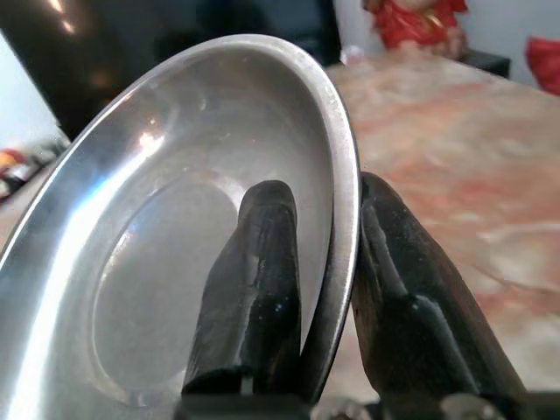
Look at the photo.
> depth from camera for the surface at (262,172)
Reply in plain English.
About 14.0 cm.
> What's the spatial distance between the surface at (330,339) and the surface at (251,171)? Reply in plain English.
Best guess: 9.2 cm.
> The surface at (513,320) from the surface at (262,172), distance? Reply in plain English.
Looks like 18.4 cm.
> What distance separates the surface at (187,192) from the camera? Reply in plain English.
Looks like 16.8 cm.
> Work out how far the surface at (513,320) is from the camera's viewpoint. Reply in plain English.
It's 21.3 cm away.
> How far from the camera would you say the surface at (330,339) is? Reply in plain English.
I'd estimate 6.4 cm.
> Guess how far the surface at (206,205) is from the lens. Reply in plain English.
Somewhere near 15.6 cm.
